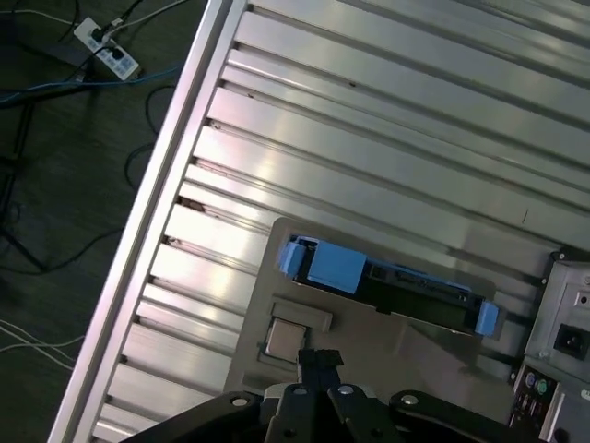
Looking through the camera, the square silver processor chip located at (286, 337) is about 32.8 cm away.
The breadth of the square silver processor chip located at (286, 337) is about 3.4 cm.
